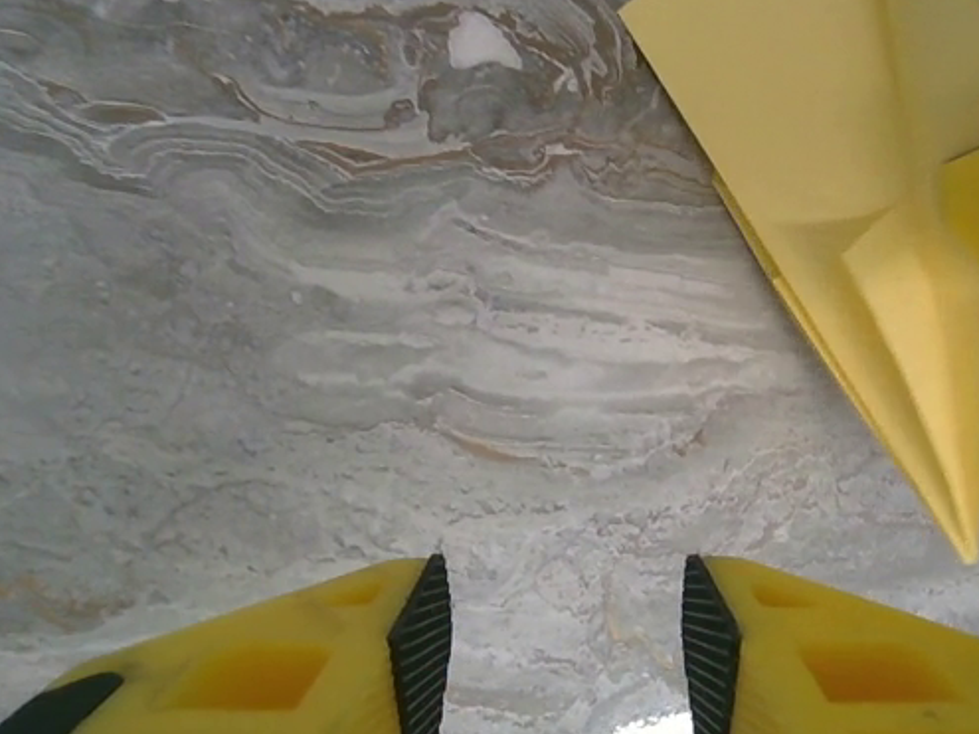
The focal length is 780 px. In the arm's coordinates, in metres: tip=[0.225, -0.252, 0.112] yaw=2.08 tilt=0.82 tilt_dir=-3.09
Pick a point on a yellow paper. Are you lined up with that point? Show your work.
Yellow paper: at (815, 40)
Spot straight below the gripper: (386, 562)
Offset right in the picture: about 0.105 m
Offset up in the picture: about 0.141 m
Picture right, in the arm's axes = (cos(yaw), sin(yaw)) = (cos(2.08), sin(2.08)) = (-0.487, 0.873)
Picture up, in the arm's axes = (-sin(yaw), cos(yaw)) = (-0.873, -0.487)
Move = offset right * picture right + offset up * picture up = 0.105 * (-0.487, 0.873) + 0.141 * (-0.873, -0.487) = (-0.174, 0.023) m
Goal = tip + move = (0.225, -0.252) + (-0.174, 0.023) = (0.051, -0.229) m
Length of the move = sqrt((-0.174)^2 + 0.023^2) = 0.176 m
Lined up (within 0.02 m)? 0.176 >= 0.02, so no
